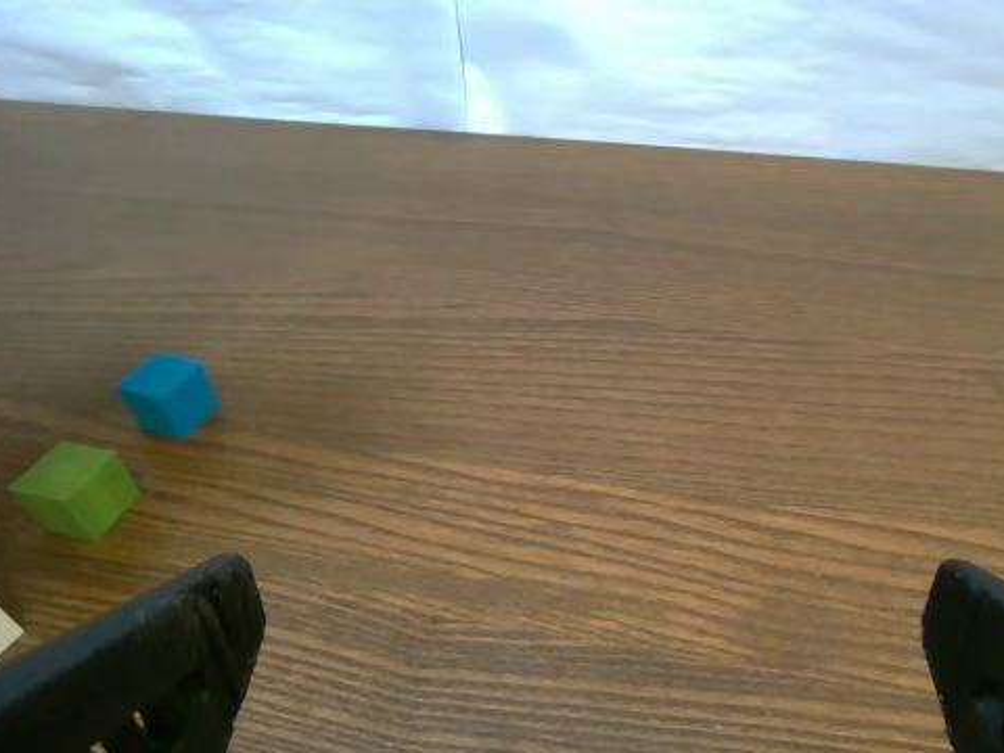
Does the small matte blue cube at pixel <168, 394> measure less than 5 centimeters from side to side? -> Yes
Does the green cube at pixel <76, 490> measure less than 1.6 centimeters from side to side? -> No
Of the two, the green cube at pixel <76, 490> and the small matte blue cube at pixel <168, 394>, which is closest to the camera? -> The green cube
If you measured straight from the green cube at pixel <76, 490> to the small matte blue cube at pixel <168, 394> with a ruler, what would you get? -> 5.7 centimeters
